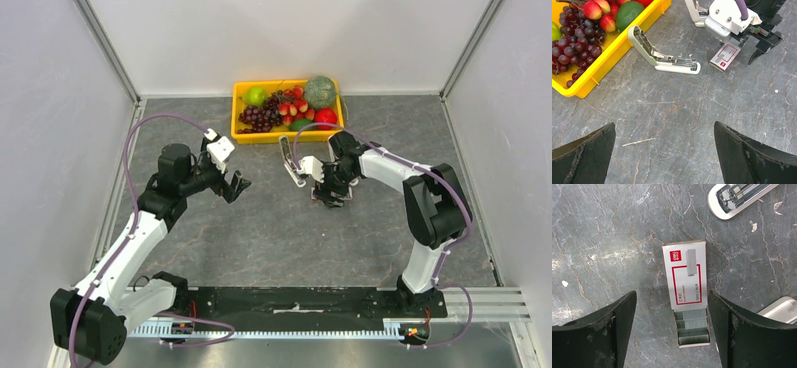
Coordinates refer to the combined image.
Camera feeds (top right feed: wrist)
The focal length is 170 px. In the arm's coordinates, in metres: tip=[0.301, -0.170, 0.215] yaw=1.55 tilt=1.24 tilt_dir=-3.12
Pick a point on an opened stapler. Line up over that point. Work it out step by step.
Opened stapler: pixel (664, 58)
Where the gripper would land: (677, 151)
Error right in the image ≈ -0.022 m
Error up in the image ≈ 0.190 m
Image right, in the arm's axes = (cos(yaw), sin(yaw)) = (cos(1.55), sin(1.55)) = (0.021, 1.000)
Image up, in the arm's axes = (-sin(yaw), cos(yaw)) = (-1.000, 0.021)
Move = error right × image right + error up × image up = -0.022 × (0.021, 1.000) + 0.190 × (-1.000, 0.021) = (-0.190, -0.018) m
Target = tip + move = (0.301, -0.170) + (-0.190, -0.018) = (0.111, -0.188) m
Distance to move = √((-0.190)² + (-0.018)²) = 0.191 m
Lined up before moving (within 0.02 m)? 0.191 ≥ 0.02, so no
